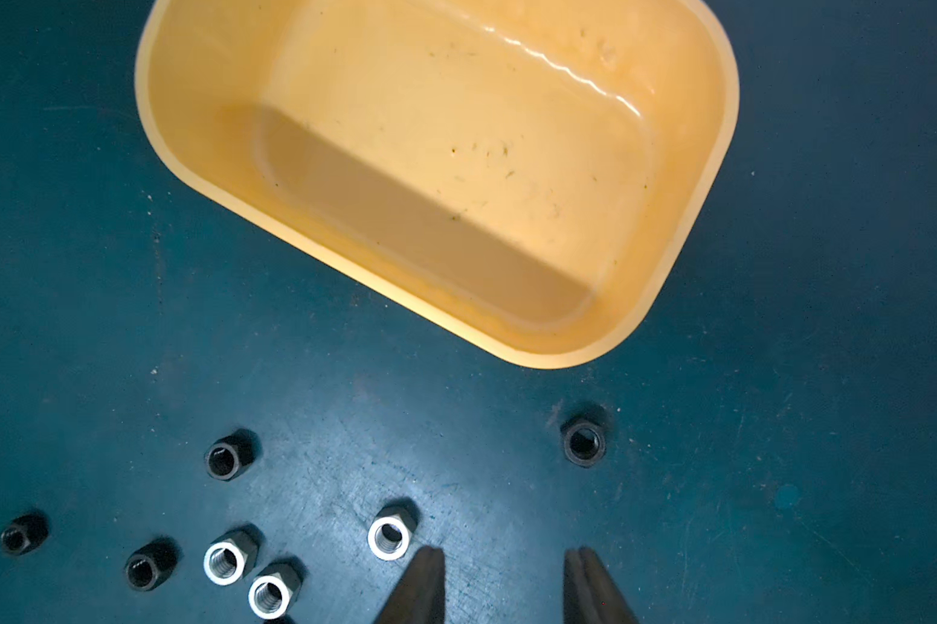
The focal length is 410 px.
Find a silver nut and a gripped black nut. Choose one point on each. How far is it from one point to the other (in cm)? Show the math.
Silver nut: at (275, 587), depth ≈ 24.1 cm
Gripped black nut: at (586, 444), depth ≈ 23.5 cm
Difference across the image ≈ 20.0 cm
Depth difference = 24.1 - 23.5 = 0.6 cm
Distance = √(difference across the image² + depth difference²) = √(20.0² + 0.6²) = 20.0 cm
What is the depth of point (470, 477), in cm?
23.9
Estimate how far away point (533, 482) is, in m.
0.238
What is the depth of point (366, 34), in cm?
23.8
